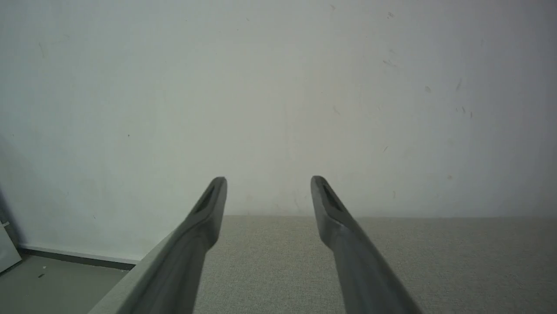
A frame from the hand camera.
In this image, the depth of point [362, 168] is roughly 0.555 meters.
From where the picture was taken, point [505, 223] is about 0.361 meters away.
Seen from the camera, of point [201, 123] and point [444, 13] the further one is point [201, 123].
